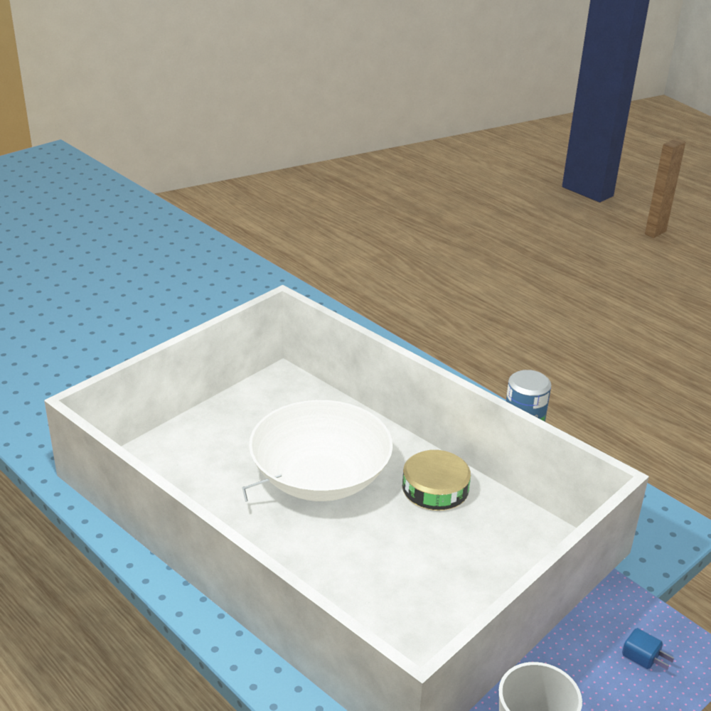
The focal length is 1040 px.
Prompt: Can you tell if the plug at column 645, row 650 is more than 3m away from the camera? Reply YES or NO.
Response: NO.

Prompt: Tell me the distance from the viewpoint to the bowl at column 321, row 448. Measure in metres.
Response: 1.38m.

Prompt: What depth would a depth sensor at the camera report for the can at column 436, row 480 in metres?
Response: 1.29m.

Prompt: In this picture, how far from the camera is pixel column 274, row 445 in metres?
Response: 1.36m.

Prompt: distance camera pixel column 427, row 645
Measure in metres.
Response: 1.12m.

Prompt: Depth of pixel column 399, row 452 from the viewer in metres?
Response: 1.39m.

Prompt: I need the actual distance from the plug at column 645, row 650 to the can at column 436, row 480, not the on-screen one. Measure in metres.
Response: 0.32m.

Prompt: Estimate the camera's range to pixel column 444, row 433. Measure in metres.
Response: 1.38m.

